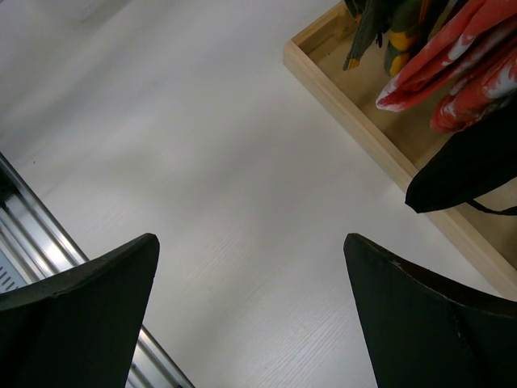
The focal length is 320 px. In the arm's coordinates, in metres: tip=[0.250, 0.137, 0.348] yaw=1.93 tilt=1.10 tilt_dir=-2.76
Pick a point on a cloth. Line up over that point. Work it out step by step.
Cloth: pixel (483, 24)
Going straight down, the gripper lands at: (263, 259)
Error right in the picture ≈ 0.148 m
Error up in the picture ≈ 0.141 m
Picture right, in the arm's axes = (cos(yaw), sin(yaw)) = (cos(1.93), sin(1.93)) = (-0.352, 0.936)
Picture up, in the arm's axes = (-sin(yaw), cos(yaw)) = (-0.936, -0.352)
Move = error right × picture right + error up × picture up = 0.148 × (-0.352, 0.936) + 0.141 × (-0.936, -0.352) = (-0.184, 0.089) m
New position = tip + move = (0.250, 0.137) + (-0.184, 0.089) = (0.066, 0.226) m
Length of the move = √((-0.184)² + 0.089²) = 0.204 m
Lined up before moving (within 0.02 m)? 0.204 ≥ 0.02, so no
